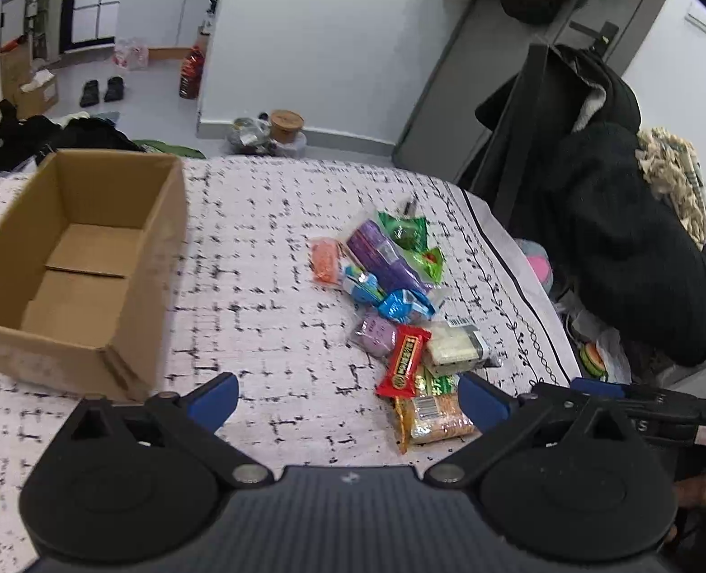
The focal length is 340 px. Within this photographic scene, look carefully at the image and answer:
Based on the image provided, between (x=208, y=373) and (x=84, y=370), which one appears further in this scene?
(x=208, y=373)

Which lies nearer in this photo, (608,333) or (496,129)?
(608,333)

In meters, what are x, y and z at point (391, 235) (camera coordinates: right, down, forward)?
(0.043, -0.058, 0.377)

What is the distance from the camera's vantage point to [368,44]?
42.53 inches

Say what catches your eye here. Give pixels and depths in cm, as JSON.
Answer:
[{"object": "cloth", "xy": [263, 247], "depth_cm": 35.0}, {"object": "small orange packet", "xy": [327, 260], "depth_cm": 33.8}, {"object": "green packet", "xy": [407, 231], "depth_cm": 37.7}, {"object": "red bar", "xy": [405, 360], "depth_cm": 28.8}, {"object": "brown cardboard box", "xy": [82, 274], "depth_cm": 25.1}, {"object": "white packet", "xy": [457, 348], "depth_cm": 29.5}]

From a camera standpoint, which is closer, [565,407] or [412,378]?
[565,407]

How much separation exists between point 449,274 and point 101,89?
2.060 m

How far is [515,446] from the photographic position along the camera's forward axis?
0.066 m

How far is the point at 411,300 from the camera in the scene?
31.1cm

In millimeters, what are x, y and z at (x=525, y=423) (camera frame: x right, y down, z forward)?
(45, 35, 74)

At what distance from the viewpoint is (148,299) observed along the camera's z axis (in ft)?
0.679

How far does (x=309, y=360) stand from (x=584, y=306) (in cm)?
42.3

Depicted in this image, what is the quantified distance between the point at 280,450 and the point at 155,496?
0.202 metres

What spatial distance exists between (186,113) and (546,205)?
1.520 metres

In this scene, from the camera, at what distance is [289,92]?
3.897ft

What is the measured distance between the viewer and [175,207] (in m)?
0.260

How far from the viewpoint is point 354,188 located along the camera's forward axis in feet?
1.479

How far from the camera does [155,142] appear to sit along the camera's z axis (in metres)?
1.100
